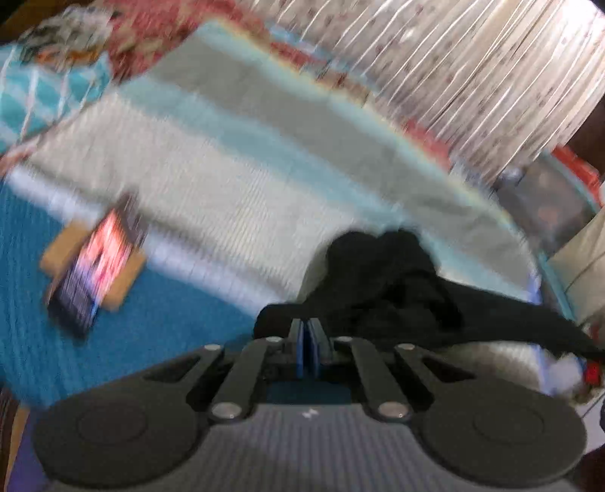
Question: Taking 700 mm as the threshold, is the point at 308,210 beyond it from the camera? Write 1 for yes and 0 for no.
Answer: 0

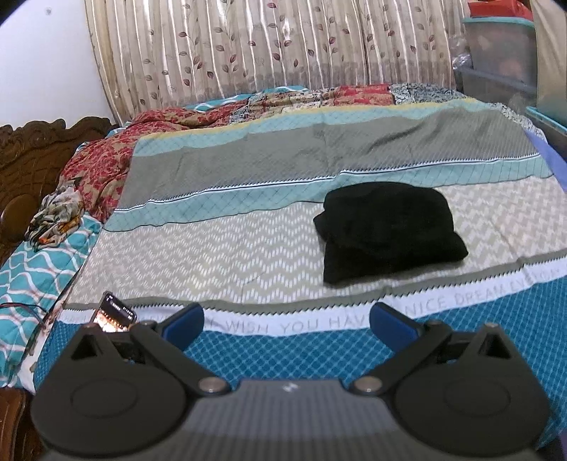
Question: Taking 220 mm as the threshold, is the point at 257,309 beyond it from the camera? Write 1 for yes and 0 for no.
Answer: 1

